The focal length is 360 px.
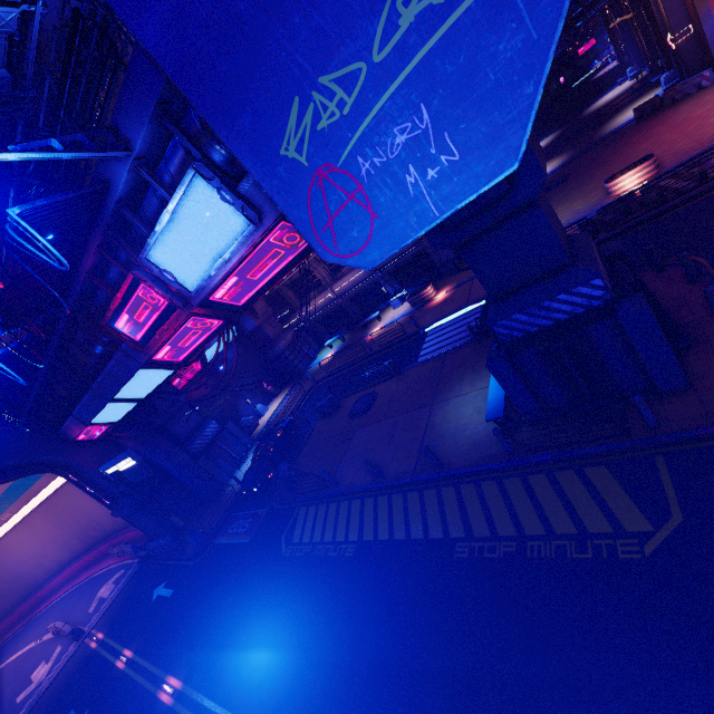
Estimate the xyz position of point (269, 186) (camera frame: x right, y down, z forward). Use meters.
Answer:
(-1.70, -3.30, 6.93)

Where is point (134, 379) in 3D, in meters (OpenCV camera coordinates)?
(-9.41, 0.97, 15.10)

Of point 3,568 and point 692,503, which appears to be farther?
point 3,568

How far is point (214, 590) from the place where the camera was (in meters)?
16.9

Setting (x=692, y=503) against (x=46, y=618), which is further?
(x=46, y=618)

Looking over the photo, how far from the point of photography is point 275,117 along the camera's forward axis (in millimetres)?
6105

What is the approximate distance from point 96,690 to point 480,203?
87.7ft

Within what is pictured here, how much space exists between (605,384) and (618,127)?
93.2ft

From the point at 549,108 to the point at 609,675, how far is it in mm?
69572

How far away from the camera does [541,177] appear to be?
777 cm

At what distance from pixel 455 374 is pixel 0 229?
93.9 ft

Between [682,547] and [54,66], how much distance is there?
3475cm

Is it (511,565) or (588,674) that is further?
(511,565)

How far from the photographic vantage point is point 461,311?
70.6 ft

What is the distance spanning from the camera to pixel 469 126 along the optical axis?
206 inches

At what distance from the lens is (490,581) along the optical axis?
8.79 metres

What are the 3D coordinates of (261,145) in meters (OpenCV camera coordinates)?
(-1.73, -3.84, 6.48)

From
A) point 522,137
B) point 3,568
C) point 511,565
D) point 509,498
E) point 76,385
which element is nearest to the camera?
point 522,137

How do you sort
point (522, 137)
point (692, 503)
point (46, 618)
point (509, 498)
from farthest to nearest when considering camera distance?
point (46, 618), point (509, 498), point (692, 503), point (522, 137)

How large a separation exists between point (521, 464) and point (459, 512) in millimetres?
2383

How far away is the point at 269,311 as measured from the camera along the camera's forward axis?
35.8 metres

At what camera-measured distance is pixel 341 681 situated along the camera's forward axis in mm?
9430

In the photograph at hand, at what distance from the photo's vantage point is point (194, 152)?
7320mm
